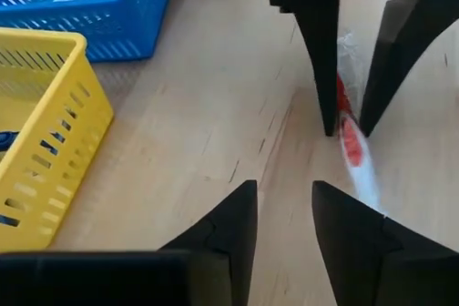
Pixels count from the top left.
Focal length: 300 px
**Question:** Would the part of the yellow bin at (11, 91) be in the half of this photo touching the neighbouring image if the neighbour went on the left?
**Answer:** Yes.

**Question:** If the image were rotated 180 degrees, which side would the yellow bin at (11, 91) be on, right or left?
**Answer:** Right.

